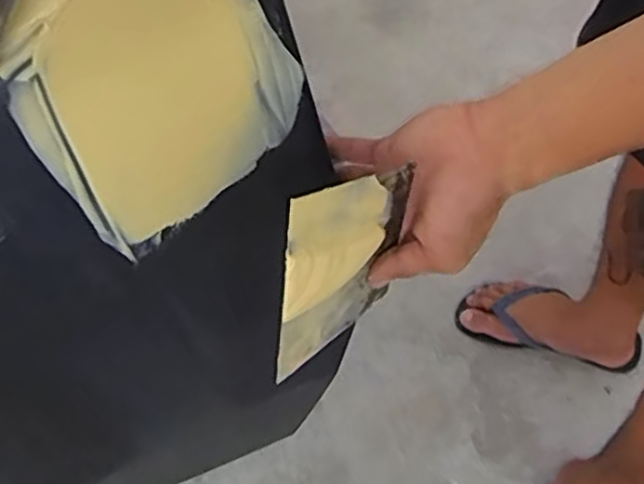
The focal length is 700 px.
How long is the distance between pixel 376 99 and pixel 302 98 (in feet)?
3.017

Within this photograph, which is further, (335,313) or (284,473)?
(284,473)

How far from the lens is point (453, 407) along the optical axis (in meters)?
1.022

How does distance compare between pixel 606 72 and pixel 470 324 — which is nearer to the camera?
pixel 606 72

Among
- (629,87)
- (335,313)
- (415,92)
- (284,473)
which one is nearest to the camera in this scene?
(629,87)

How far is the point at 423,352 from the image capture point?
1049mm

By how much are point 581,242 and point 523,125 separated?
81.5 cm

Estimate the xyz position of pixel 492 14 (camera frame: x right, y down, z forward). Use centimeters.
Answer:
(32.5, -43.1, 133.1)

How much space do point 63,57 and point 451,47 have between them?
1.114 meters

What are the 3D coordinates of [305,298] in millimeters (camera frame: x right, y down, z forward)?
(-9, 32, 390)

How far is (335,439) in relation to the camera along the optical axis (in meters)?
0.991

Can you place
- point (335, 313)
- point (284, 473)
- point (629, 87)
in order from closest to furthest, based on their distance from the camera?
point (629, 87)
point (335, 313)
point (284, 473)

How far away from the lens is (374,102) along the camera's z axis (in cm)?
130.0

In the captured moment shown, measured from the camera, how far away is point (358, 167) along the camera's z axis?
47.1 centimetres

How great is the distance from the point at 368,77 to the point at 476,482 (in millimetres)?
751

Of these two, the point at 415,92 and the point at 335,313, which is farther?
the point at 415,92

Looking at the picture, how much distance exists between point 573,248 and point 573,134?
81.0cm

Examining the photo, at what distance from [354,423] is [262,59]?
0.727 m

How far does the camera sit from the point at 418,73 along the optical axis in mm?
1308

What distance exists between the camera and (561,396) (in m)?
1.015

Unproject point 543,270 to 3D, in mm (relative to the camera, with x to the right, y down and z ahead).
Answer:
(357, 46, 1112)

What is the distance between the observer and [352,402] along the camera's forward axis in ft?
3.329

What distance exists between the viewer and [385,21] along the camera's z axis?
4.493 feet
